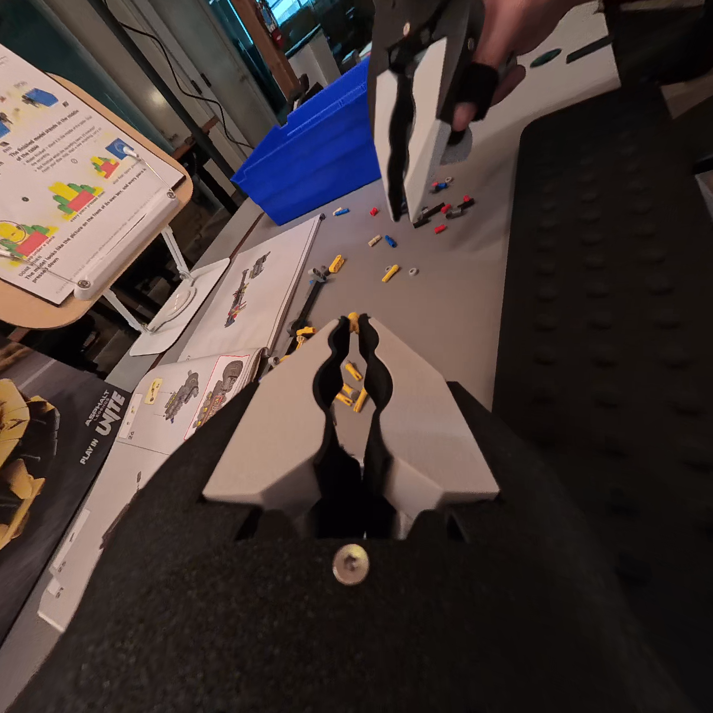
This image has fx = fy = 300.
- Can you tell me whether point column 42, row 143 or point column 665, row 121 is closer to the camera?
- Point column 665, row 121.
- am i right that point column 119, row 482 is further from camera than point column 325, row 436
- Yes.
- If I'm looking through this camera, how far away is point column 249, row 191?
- 19.6 inches.
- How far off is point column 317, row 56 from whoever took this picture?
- 161.5 inches.
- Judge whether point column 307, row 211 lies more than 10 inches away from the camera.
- Yes.
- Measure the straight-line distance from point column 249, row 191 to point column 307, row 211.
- 3.9 inches.
